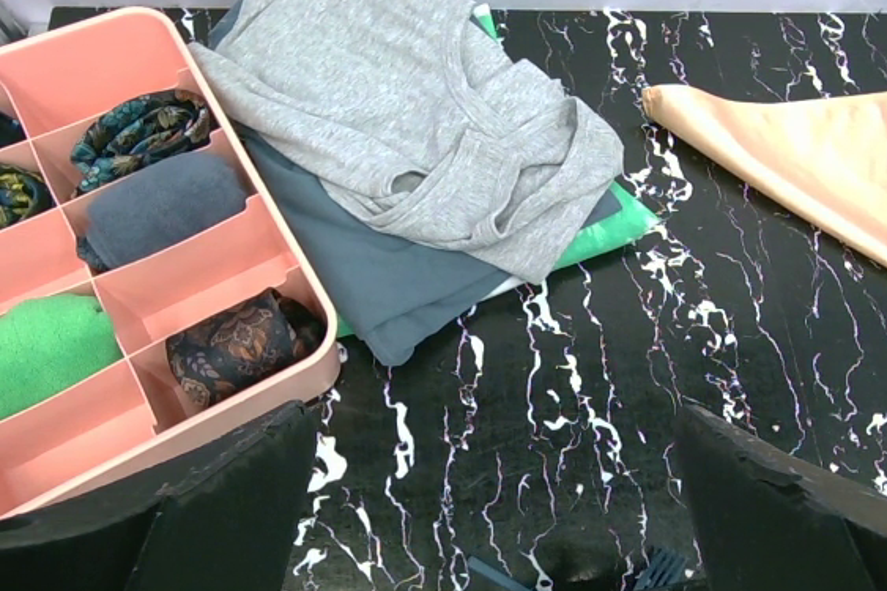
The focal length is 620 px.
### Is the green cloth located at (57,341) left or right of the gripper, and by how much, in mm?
Left: 253 mm

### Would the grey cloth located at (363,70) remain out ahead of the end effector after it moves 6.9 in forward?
Yep

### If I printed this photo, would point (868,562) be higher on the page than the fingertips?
Nope

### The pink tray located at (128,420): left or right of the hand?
Left

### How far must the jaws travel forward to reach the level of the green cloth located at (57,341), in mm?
139 mm

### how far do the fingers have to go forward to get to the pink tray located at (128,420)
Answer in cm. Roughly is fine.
14 cm

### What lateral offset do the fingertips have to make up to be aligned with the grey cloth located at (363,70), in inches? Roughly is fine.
Left: 4 in

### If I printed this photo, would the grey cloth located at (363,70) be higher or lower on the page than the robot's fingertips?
Higher

